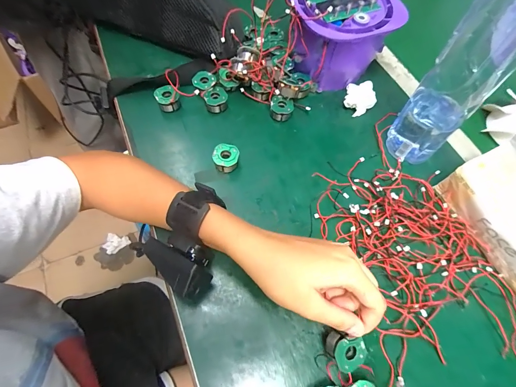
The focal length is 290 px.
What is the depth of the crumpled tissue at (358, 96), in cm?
41.0
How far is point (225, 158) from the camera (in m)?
0.338
